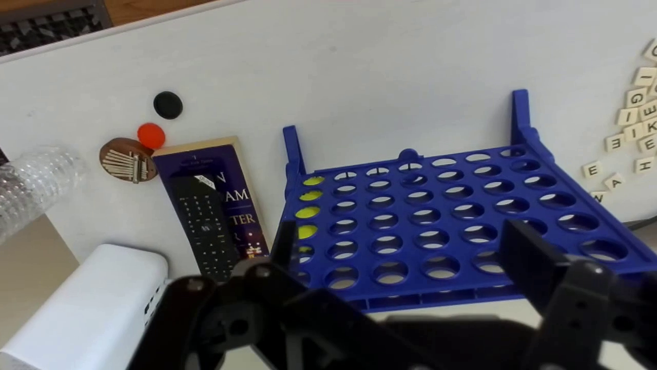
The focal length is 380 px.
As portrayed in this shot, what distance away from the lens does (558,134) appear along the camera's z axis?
444 mm

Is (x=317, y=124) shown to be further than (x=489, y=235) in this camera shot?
Yes

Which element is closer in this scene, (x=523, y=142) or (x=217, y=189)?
(x=523, y=142)

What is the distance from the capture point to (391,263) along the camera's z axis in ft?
0.917

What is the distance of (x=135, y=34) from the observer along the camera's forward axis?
1.351ft

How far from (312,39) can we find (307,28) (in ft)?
0.042

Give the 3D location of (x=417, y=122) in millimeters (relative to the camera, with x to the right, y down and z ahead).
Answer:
(103, -77, 445)

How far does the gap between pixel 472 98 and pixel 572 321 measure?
1.253 feet

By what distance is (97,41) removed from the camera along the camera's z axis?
1.368 ft

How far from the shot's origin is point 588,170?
464mm

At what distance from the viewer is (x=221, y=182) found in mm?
462

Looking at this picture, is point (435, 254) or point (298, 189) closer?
point (435, 254)

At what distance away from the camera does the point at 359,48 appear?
16.08 inches

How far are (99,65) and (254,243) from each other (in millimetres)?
280

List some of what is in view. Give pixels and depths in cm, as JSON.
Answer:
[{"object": "black remote", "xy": [205, 226], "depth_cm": 46.4}, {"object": "upright blue game board", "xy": [405, 219], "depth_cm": 31.6}, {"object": "book", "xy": [241, 205], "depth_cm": 47.9}]

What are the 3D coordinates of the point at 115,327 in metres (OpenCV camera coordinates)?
(-0.248, 0.163, 0.437)

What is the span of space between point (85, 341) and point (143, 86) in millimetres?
289

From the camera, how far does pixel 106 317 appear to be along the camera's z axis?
1.433 feet
